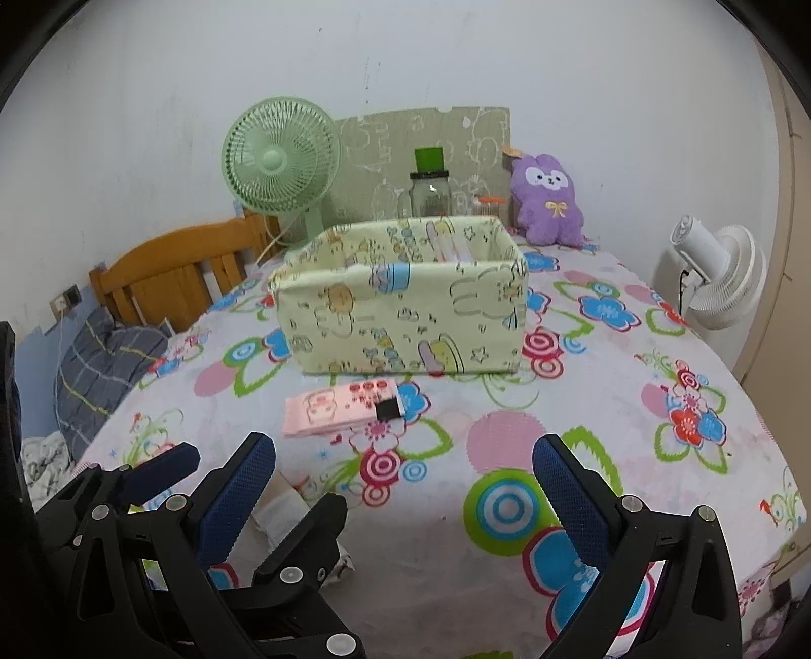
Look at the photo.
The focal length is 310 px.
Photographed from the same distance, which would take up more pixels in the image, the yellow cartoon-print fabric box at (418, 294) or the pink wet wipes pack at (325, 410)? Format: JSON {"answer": "the yellow cartoon-print fabric box"}
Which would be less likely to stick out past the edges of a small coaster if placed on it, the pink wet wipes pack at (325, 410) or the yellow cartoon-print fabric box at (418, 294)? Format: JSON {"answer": "the pink wet wipes pack"}
